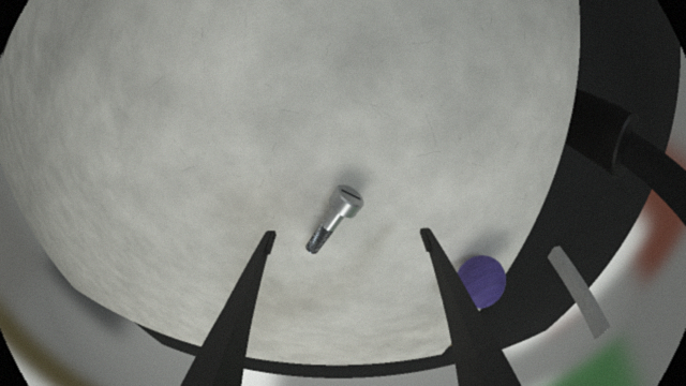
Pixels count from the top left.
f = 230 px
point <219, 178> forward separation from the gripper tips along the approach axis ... 4 cm
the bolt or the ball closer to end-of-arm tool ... the bolt
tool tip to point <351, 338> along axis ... 4 cm
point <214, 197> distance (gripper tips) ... 12 cm
